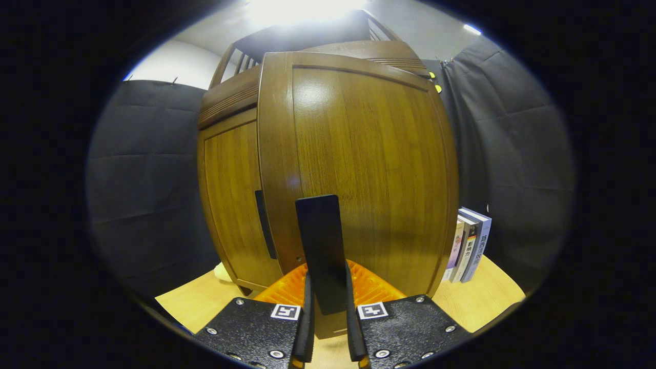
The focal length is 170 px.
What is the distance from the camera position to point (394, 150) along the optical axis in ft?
0.550

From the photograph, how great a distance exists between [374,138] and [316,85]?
9.2 cm

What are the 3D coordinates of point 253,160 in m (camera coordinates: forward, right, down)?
(0.283, -0.143, -0.059)

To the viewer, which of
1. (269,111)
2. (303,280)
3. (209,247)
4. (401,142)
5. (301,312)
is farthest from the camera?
(209,247)

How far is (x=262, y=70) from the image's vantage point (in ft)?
0.393

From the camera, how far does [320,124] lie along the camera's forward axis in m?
0.149

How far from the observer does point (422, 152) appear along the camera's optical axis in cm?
17.5

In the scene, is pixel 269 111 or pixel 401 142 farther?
pixel 401 142

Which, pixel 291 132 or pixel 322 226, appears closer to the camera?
pixel 322 226

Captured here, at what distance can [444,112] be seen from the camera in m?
0.184

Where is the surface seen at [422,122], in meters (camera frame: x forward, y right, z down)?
(0.173, 0.121, -0.097)

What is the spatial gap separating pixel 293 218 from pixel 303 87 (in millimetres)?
151

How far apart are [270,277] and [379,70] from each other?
1.611 feet

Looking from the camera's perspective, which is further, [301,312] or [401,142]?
[401,142]

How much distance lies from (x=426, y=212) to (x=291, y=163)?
17.5 cm

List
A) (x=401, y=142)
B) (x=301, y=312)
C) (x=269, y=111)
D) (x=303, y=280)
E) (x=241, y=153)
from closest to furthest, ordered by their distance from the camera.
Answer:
1. (x=301, y=312)
2. (x=303, y=280)
3. (x=269, y=111)
4. (x=401, y=142)
5. (x=241, y=153)

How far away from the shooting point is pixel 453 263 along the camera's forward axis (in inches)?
13.30

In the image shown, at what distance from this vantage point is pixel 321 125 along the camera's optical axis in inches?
5.87

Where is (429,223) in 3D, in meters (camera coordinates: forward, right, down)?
(0.188, 0.135, 0.054)

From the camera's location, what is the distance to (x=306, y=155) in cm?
14.8

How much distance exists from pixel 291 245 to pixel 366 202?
88mm

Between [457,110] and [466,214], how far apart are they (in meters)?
0.789

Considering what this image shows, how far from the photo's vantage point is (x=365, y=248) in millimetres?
169
